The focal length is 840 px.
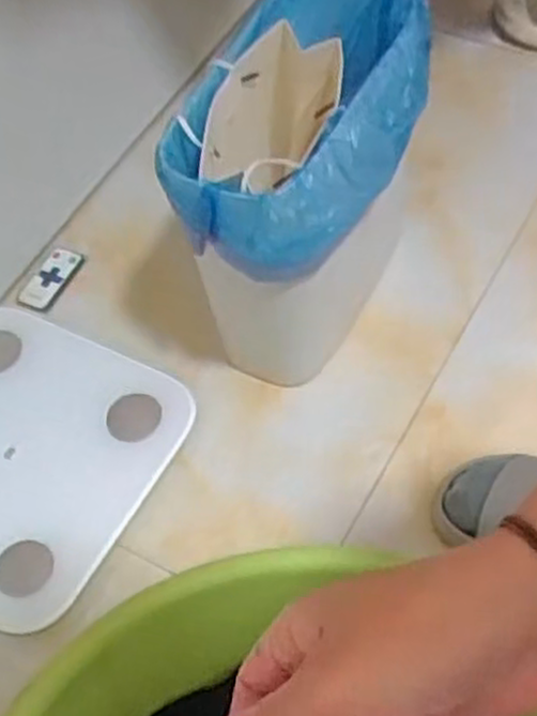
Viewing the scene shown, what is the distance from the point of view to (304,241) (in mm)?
661

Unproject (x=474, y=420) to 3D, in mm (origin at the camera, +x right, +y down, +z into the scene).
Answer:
(201, 61, 809)

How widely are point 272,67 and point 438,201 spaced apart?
0.347 meters

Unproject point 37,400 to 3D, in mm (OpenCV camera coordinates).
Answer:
(-231, 45, 851)

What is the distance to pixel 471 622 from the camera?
8.97 inches

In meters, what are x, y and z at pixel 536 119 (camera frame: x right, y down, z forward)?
(0.327, -0.285, 1.060)

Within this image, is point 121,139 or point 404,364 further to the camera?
point 121,139

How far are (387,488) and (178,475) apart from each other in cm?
20.2

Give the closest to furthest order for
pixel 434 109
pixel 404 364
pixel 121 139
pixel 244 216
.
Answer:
pixel 244 216 → pixel 404 364 → pixel 434 109 → pixel 121 139

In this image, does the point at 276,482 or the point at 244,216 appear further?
the point at 276,482

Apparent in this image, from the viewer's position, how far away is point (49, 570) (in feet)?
2.470

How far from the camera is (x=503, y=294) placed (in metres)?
0.876

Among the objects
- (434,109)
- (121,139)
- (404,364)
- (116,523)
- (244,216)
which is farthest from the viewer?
(121,139)

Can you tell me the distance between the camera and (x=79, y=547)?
769mm

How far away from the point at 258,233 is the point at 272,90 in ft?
0.433

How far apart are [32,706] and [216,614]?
0.463 feet

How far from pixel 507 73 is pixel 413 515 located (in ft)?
1.912

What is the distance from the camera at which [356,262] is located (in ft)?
2.998

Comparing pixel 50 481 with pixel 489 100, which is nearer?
pixel 50 481

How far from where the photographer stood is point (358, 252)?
3.022 feet

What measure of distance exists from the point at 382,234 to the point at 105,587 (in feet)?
1.571

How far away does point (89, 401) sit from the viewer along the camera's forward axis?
843 mm

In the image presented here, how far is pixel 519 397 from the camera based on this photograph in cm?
81.4
